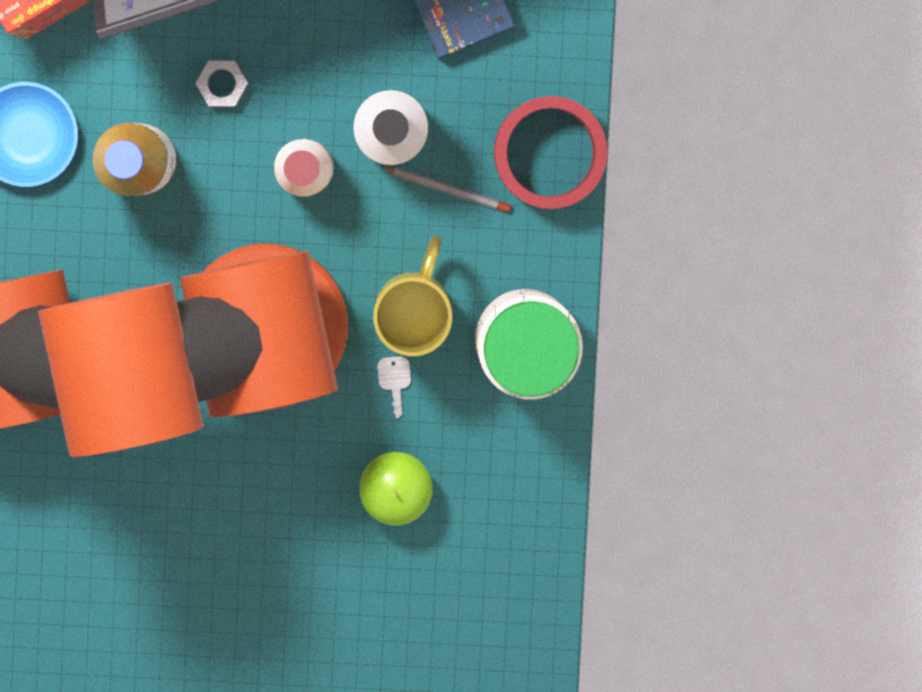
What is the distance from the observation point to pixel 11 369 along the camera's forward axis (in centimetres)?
250.8

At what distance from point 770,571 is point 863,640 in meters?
0.130

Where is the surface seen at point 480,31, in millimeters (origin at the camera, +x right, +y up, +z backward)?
(17, 268, -2628)

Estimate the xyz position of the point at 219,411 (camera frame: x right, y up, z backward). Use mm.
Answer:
(-197, -53, -2510)

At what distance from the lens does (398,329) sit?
2.667 metres

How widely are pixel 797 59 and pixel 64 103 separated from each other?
1.044 metres

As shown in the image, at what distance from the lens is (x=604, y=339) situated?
11.168 feet

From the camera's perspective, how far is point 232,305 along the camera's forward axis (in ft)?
8.148

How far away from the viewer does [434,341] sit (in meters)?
2.612

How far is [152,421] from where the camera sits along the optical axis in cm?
238.8

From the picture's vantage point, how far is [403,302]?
266.6cm

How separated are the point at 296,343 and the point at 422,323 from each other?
20.0 cm

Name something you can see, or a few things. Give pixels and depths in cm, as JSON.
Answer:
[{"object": "bottle", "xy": [391, 127], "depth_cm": 252.0}, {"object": "bowl", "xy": [34, 134], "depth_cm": 265.2}]

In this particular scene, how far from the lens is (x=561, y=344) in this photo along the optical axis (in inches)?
99.47

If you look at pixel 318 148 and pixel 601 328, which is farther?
pixel 601 328

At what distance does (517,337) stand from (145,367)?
323mm

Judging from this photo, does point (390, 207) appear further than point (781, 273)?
No
